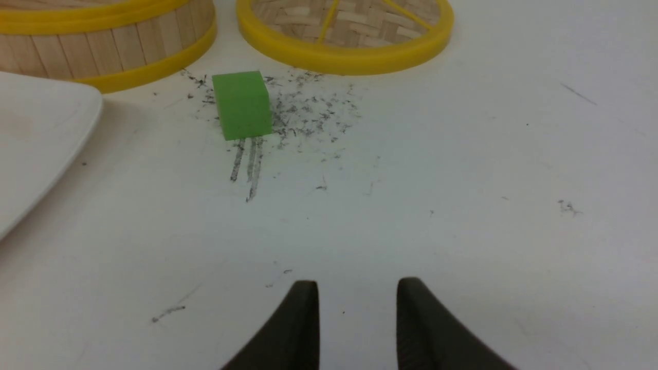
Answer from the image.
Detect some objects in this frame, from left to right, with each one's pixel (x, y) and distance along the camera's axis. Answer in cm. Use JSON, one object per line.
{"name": "white plate", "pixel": [44, 123], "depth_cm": 33.1}
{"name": "yellow woven basket", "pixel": [108, 45], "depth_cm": 35.5}
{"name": "green cube", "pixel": [242, 100], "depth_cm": 32.2}
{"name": "yellow woven basket", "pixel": [337, 37], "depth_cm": 42.1}

